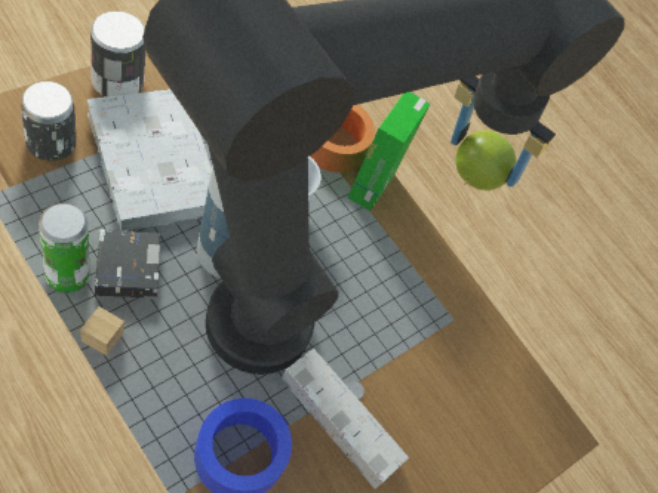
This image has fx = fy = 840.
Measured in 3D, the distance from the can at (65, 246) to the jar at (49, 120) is 20.6 cm.
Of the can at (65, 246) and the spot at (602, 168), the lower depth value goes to the can at (65, 246).
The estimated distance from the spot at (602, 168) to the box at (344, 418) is 190.2 cm.
